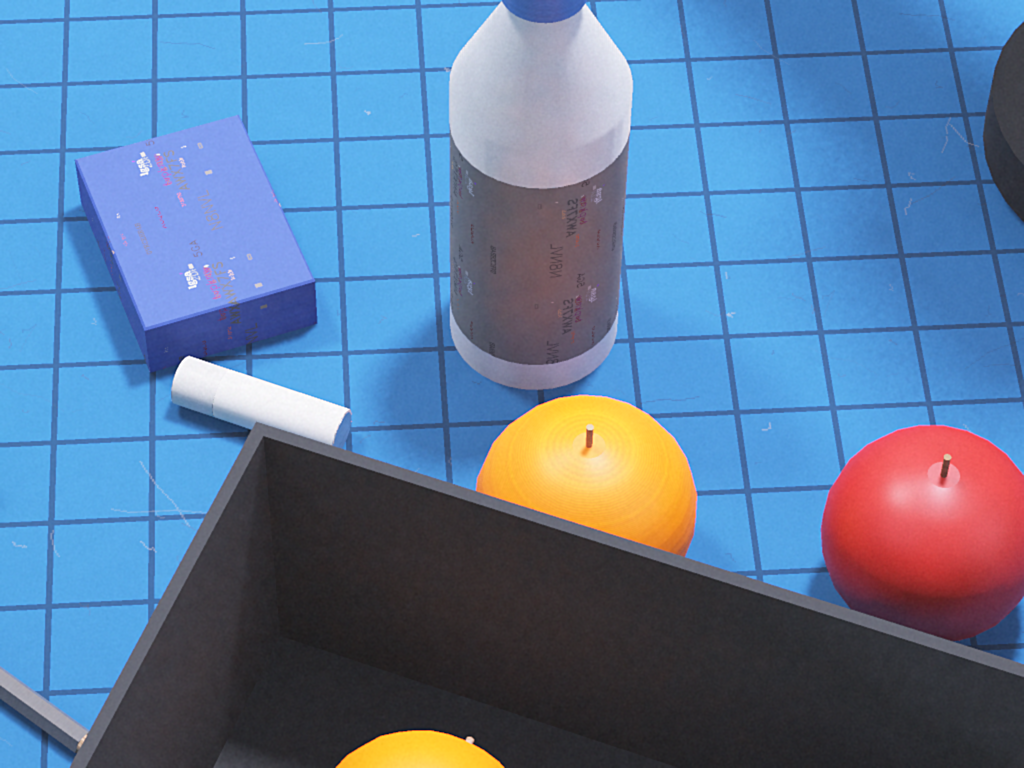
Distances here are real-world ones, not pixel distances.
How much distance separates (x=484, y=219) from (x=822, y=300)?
0.162 m

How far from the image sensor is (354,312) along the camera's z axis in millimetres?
1174

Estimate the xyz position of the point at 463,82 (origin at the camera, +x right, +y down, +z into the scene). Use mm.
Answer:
(-17, -103, 1057)

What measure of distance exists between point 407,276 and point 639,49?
152mm

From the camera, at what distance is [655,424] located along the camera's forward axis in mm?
1069

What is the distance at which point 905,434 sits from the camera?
3.487 feet

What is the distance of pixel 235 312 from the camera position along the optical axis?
45.13 inches

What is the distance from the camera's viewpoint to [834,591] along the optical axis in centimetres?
109.9

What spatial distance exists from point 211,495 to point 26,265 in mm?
133

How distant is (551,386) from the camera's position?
115.2 cm

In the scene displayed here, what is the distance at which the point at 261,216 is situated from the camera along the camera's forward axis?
1168 mm

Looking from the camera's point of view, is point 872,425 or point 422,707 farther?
point 872,425

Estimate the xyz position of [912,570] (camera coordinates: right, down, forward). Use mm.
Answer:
(134, 63, 1037)

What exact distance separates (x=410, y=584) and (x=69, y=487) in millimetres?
163

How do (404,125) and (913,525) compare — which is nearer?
(913,525)

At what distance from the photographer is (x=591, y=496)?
1.040m

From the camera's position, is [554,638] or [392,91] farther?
[392,91]
